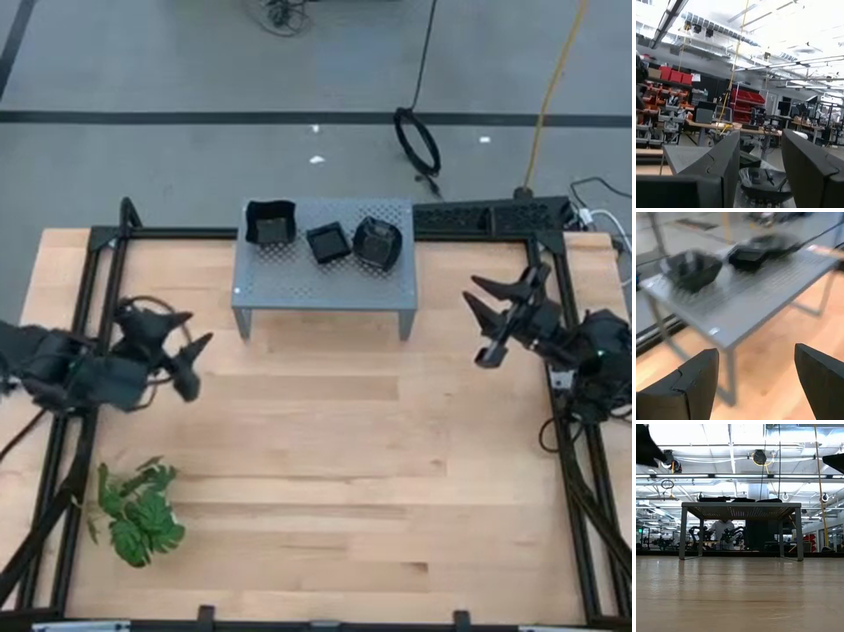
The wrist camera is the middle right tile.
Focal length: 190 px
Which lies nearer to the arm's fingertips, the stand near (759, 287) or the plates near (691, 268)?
the stand
